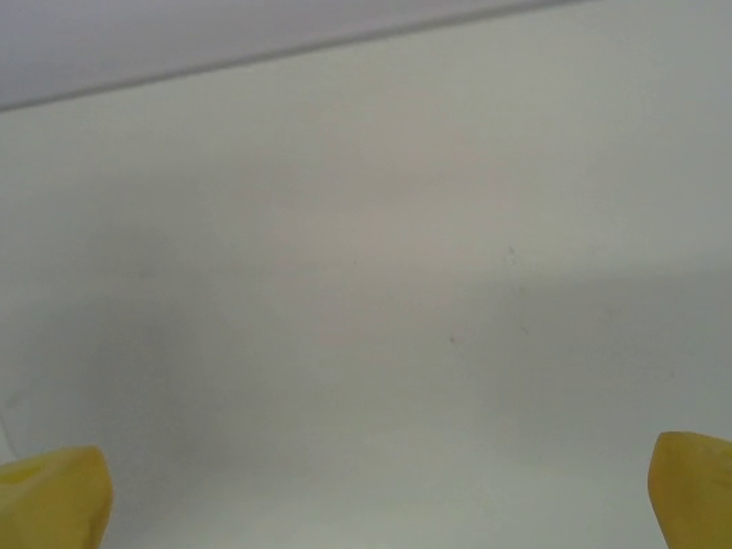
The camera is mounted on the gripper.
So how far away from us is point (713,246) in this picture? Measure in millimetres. about 317 mm
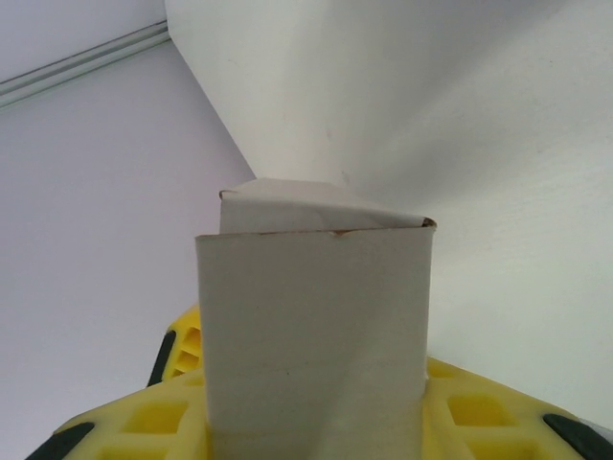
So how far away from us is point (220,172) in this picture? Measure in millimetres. about 734 mm
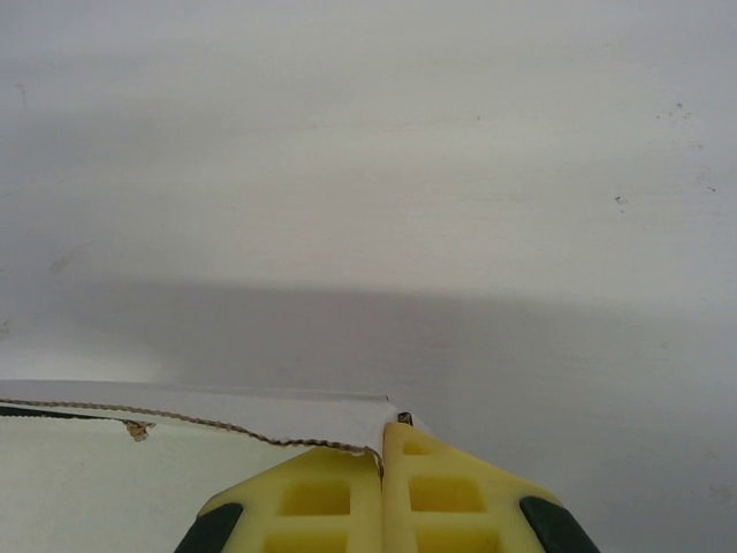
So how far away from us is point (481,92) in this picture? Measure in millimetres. about 281 mm
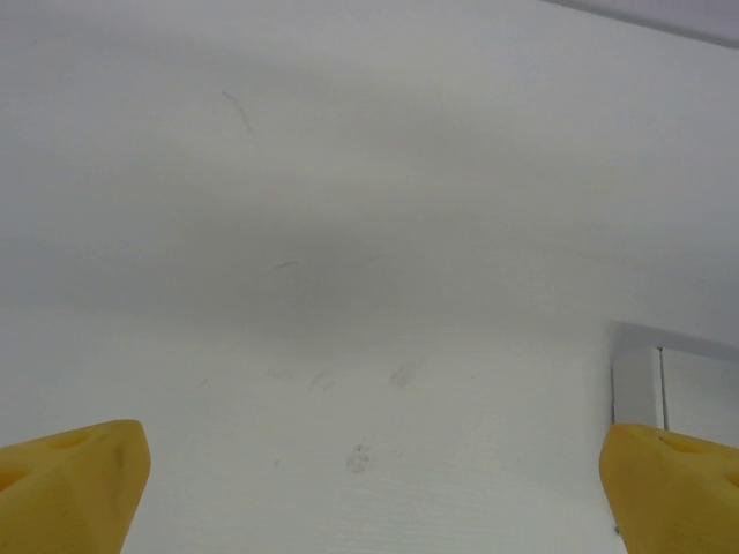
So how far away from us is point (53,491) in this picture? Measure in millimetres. about 69 mm
